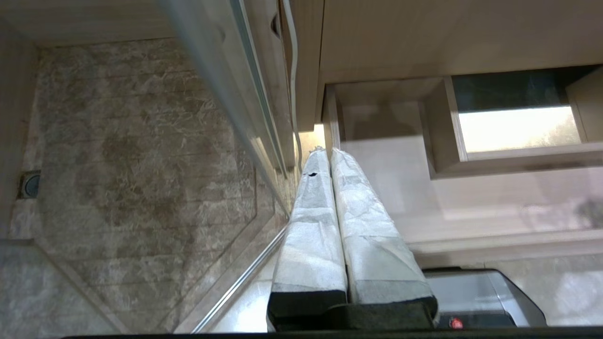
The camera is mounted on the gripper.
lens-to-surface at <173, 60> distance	104 cm.
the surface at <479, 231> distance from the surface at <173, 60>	105 cm.
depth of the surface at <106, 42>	107 cm.
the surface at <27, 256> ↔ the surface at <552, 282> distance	155 cm.
